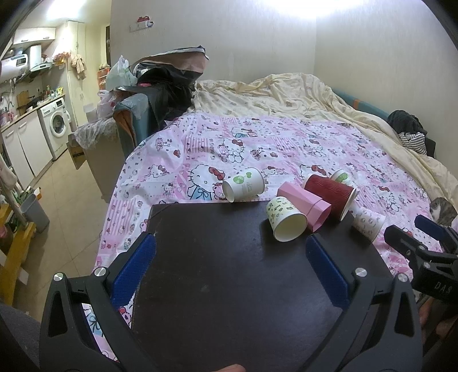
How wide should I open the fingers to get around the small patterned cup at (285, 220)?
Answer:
6.3 centimeters
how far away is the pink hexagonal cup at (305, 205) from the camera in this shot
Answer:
33.4 centimeters
